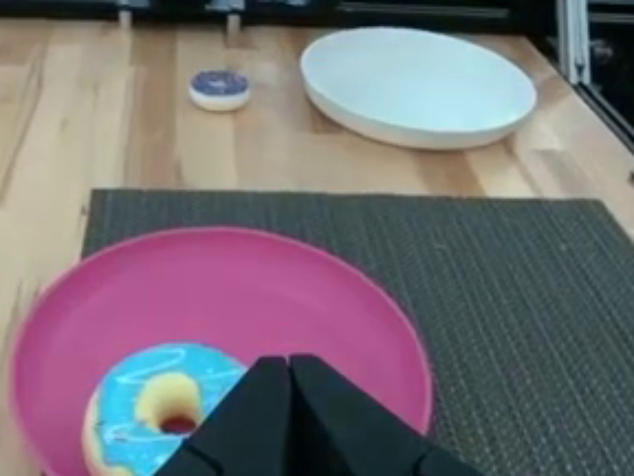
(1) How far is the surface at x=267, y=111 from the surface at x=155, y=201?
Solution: ~16.1 centimeters
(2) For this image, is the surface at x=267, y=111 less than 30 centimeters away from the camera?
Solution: no
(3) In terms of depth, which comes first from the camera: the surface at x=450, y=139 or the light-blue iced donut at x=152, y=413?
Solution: the light-blue iced donut at x=152, y=413
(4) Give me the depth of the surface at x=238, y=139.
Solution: ~54.7 centimeters
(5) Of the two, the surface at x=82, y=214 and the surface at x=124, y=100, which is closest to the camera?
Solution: the surface at x=82, y=214
